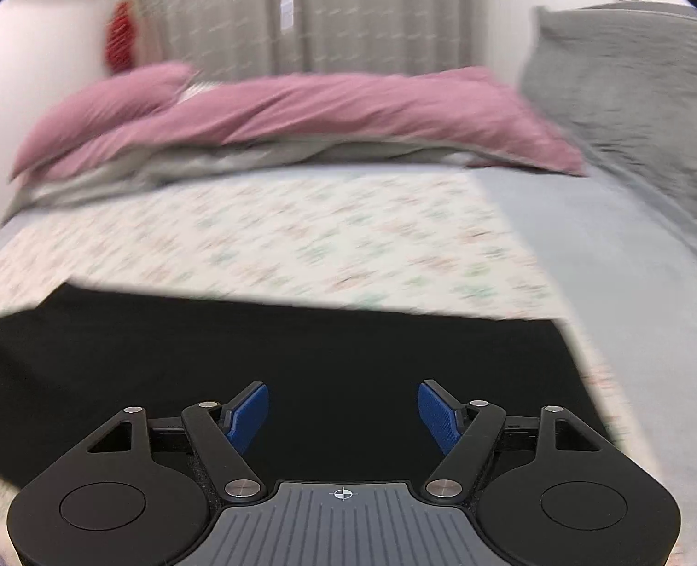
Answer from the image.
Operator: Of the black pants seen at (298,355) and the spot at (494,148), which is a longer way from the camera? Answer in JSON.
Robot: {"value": "spot at (494,148)"}
